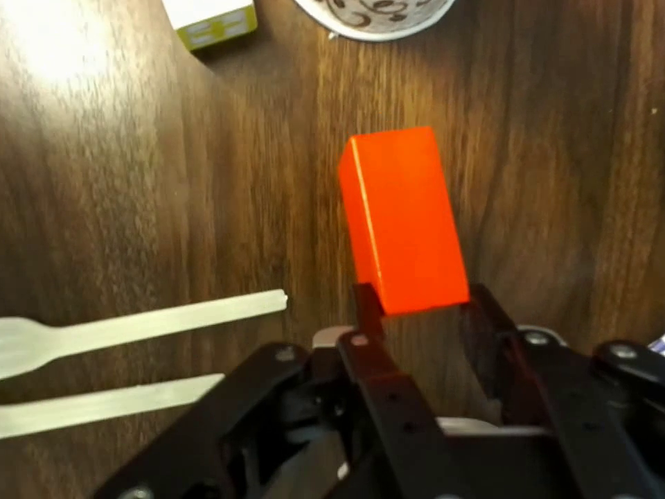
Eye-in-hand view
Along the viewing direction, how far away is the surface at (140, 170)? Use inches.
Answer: 8.0 in.
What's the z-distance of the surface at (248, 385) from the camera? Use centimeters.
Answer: 10.8 cm.
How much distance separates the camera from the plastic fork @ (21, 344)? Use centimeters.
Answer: 20.6 cm.
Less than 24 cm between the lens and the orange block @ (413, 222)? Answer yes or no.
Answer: Yes.
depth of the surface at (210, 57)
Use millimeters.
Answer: 201 mm.
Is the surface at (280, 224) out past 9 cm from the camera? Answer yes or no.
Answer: Yes.
